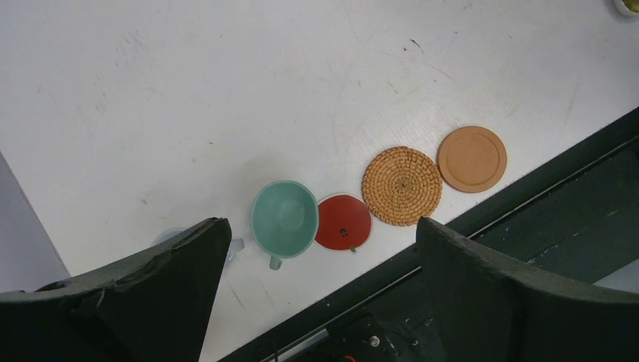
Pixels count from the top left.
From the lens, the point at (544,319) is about 6.2 centimeters away.
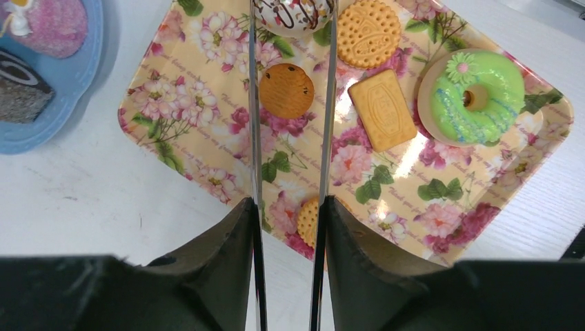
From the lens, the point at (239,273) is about 9.3 centimeters away.
